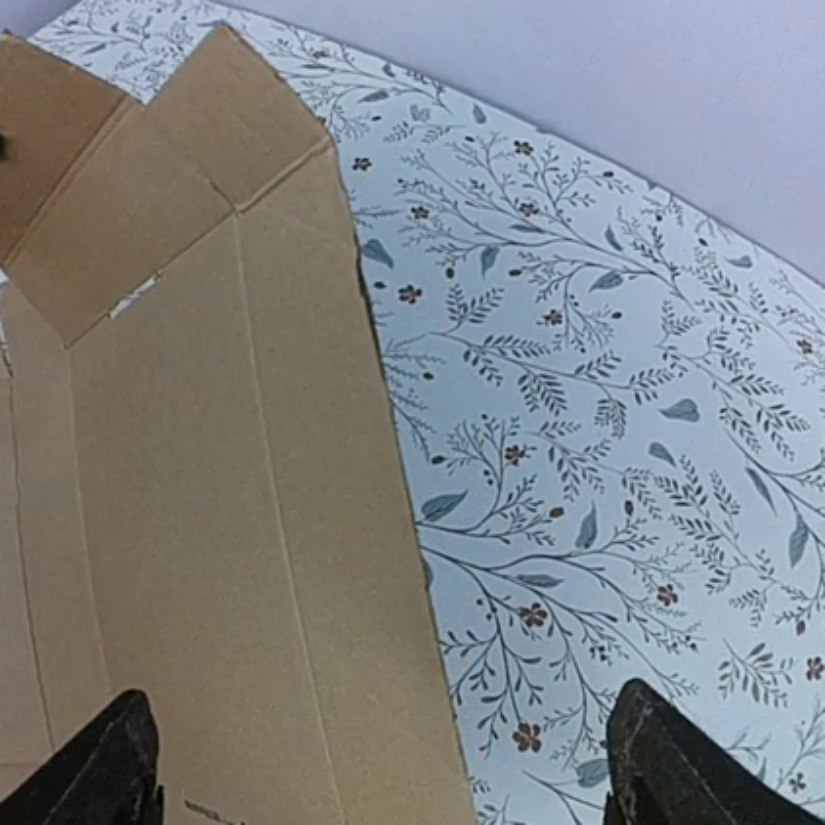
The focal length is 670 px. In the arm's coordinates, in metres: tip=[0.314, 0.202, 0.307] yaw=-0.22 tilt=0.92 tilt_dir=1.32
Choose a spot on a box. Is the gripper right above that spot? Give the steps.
Box: at (65, 501)
Going straight down, the gripper lands at: (369, 717)
Offset right in the picture ~ -0.176 m
Offset up in the picture ~ 0.115 m
Picture right, in the arm's axes = (cos(yaw), sin(yaw)) = (cos(-0.22), sin(-0.22)) = (0.976, -0.218)
Picture up, in the arm's axes = (-sin(yaw), cos(yaw)) = (0.218, 0.976)
Move = offset right * picture right + offset up * picture up = -0.176 * (0.976, -0.218) + 0.115 * (0.218, 0.976) = (-0.147, 0.151) m
New position = tip + move = (0.314, 0.202) + (-0.147, 0.151) = (0.167, 0.353) m
Length of the move = sqrt((-0.147)**2 + 0.151**2) = 0.211 m
Lined up (within 0.02 m)? 0.211 >= 0.02, so no
